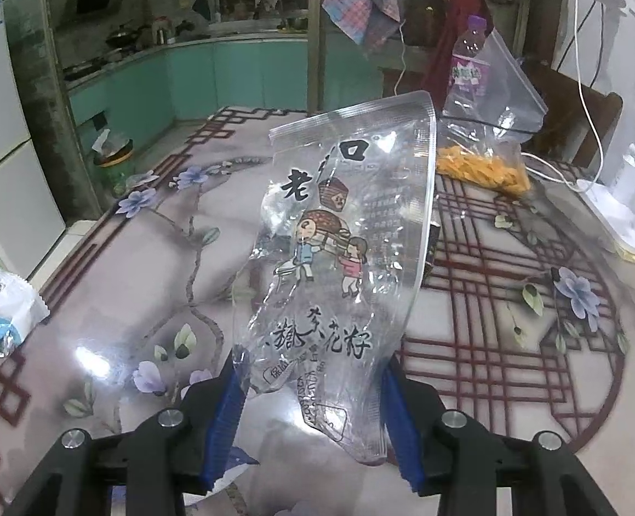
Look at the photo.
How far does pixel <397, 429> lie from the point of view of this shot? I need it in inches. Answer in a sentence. Looking through the camera, pixel <397, 429> is about 3 in away.
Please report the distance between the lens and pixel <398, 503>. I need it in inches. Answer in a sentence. The distance between the lens and pixel <398, 503> is 7 in.
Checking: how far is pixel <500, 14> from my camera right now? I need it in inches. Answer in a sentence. Pixel <500, 14> appears at a camera distance of 29 in.
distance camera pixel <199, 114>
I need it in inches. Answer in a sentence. From the viewpoint of this photo, pixel <199, 114> is 102 in away.
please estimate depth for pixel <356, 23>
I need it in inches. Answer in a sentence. Relative to the camera, pixel <356, 23> sits at a depth of 32 in.
